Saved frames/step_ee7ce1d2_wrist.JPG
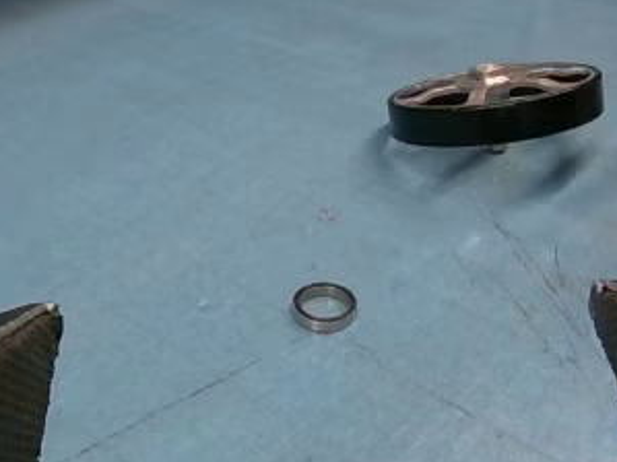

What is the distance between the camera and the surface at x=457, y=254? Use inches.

10.7 in

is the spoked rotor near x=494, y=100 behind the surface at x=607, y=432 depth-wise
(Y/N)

Y

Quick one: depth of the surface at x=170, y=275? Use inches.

10.4 in

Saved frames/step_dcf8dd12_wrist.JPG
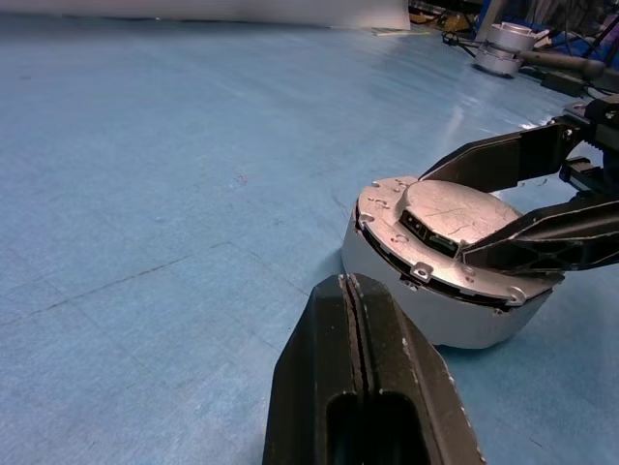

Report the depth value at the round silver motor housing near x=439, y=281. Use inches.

5.5 in

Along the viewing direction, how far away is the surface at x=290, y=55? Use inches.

19.8 in

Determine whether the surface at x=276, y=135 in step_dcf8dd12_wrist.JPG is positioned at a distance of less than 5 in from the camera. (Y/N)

N

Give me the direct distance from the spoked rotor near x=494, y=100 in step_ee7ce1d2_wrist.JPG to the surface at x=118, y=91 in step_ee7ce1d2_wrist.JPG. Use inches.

7.2 in

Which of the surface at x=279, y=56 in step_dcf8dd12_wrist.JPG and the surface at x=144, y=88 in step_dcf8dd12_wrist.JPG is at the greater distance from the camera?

The surface at x=279, y=56 in step_dcf8dd12_wrist.JPG

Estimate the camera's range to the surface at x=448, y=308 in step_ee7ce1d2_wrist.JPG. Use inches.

9.8 in

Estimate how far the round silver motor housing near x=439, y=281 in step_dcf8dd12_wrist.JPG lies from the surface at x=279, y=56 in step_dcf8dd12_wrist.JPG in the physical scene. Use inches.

17.3 in

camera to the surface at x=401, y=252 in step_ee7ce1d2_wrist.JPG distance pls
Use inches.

10.7 in

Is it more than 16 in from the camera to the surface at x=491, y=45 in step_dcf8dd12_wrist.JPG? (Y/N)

Y

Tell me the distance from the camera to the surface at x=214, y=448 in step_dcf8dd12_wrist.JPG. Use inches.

4.4 in

